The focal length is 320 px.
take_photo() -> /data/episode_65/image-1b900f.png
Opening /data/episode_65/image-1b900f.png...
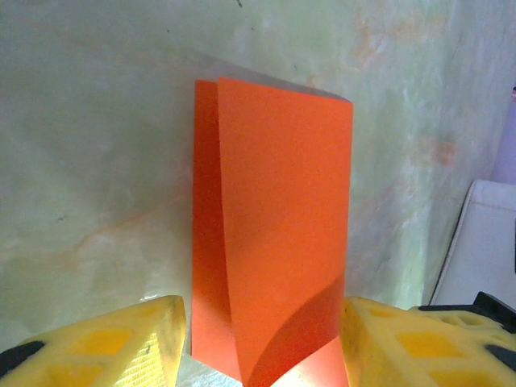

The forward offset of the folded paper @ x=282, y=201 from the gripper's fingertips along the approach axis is 3.2 centimetres.
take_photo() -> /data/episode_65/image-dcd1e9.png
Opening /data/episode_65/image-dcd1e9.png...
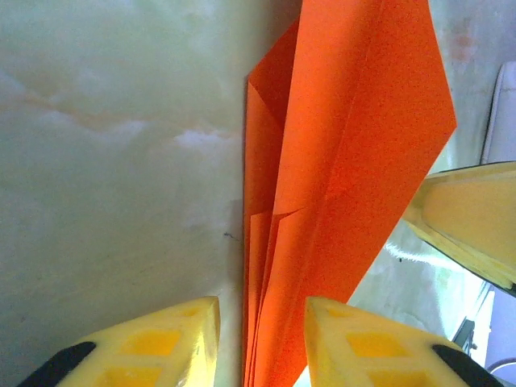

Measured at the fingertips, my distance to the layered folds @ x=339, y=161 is 5.5 centimetres.
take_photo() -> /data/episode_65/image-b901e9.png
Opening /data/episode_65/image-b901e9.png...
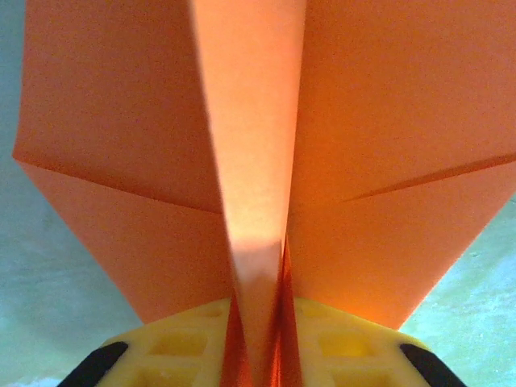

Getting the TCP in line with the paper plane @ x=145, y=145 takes 2.7 centimetres left and 4.6 centimetres up.
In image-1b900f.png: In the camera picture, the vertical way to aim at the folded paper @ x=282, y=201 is up.
